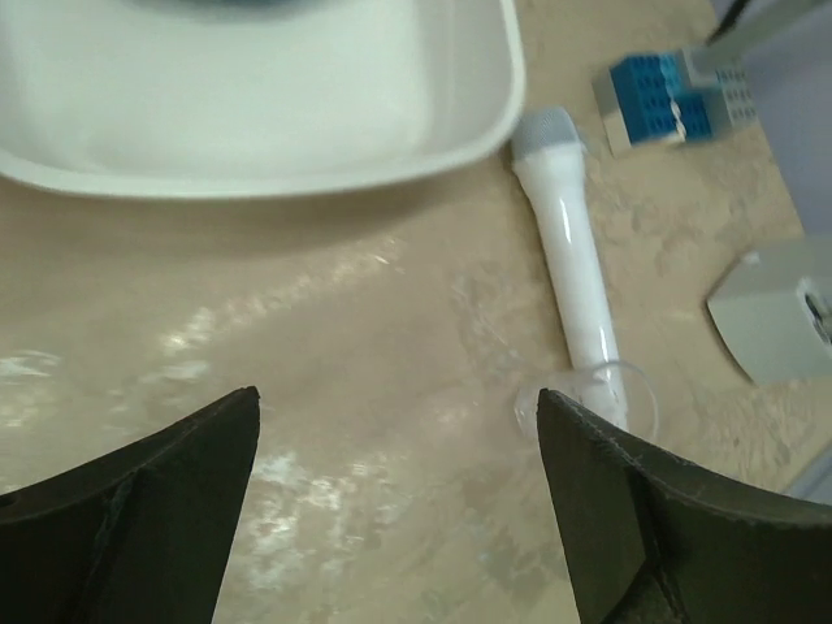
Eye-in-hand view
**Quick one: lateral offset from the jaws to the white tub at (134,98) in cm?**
14.8 to the left

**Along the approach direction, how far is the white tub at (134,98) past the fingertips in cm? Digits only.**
19.1

